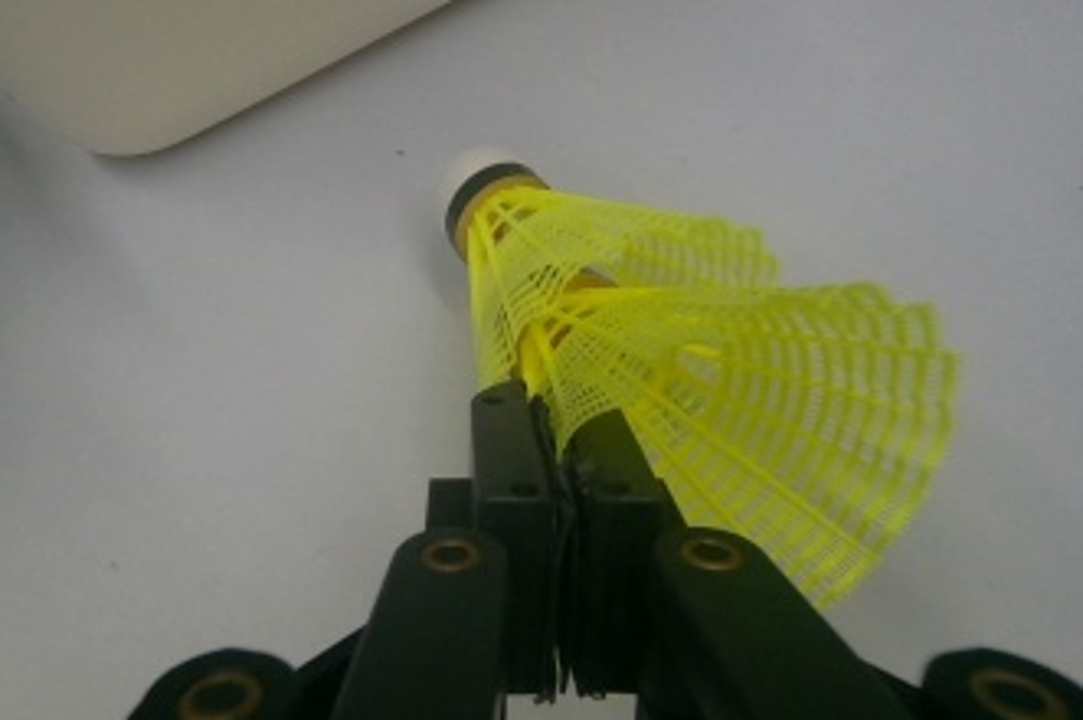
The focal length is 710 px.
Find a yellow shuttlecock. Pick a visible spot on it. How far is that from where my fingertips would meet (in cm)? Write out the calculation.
Where the fingertips would meet: pixel (532, 434), depth ≈ 11.2 cm
Yellow shuttlecock: pixel (780, 384), depth ≈ 14.3 cm
Forward = object depth - fingertip depth = 14.3 - 11.2 = 3.1 cm
Right of the fingertips ≈ 5.2 cm
Down from the fingertips ≈ -0.8 cm
Distance = sqrt(forward^2 + right^2 + down^2) = sqrt(3.1^2 + 5.2^2 + (-0.8)^2) = 6.1 cm
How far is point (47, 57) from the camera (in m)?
0.17
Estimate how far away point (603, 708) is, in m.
0.14
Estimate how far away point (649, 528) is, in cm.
7.7
